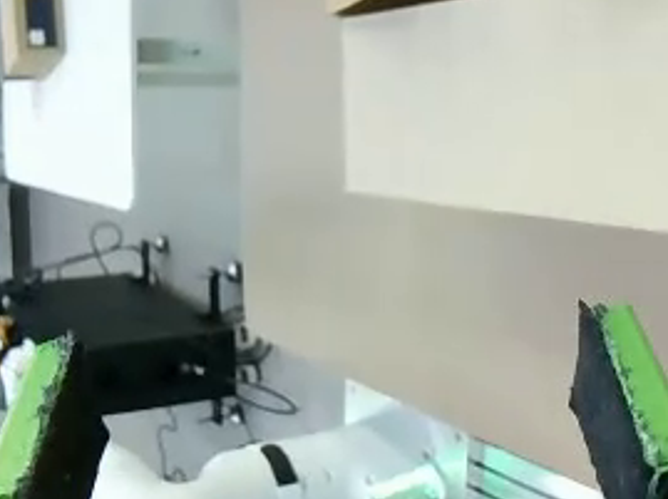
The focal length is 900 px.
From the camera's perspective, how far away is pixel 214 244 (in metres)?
3.16

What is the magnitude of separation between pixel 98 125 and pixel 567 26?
134.6 cm

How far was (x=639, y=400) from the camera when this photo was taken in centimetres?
11.8

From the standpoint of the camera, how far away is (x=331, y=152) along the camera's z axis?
2.871 feet

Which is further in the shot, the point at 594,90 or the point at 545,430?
the point at 545,430

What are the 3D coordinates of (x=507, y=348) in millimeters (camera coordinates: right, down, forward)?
(133, 78, 683)

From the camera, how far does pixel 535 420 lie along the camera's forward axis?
26.19 inches

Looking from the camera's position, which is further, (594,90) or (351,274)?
(351,274)

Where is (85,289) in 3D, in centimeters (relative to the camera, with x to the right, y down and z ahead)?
(-90.0, 15.6, 320.1)

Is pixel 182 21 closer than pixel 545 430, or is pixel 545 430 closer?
pixel 545 430

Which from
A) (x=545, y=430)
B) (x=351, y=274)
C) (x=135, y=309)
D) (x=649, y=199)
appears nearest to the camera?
(x=649, y=199)

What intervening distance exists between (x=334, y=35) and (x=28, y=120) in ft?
4.87

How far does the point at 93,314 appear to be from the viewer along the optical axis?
2.93 metres

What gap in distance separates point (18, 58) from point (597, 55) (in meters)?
1.66

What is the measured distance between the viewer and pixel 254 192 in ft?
3.36

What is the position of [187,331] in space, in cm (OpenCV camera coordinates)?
(-47.6, 27.3, 292.2)

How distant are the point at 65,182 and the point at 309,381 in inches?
44.06

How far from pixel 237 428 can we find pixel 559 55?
282.2 cm

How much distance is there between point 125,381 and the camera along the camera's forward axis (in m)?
2.76

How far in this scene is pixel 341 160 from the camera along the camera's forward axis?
0.86m

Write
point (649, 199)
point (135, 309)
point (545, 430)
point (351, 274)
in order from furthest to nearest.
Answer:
1. point (135, 309)
2. point (351, 274)
3. point (545, 430)
4. point (649, 199)

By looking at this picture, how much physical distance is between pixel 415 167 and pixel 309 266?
1.168ft

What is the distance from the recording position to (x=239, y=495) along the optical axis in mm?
860
